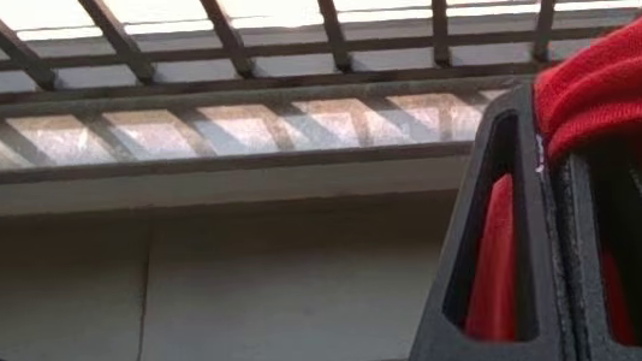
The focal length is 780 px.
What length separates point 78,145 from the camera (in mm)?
1191

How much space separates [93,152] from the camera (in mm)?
1185

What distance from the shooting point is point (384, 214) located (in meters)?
1.376

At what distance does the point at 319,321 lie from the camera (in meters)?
1.340

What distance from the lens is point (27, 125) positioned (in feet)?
3.982

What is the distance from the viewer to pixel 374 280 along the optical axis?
1.344 m

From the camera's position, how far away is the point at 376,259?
1.355m

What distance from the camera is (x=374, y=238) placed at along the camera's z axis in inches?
53.74
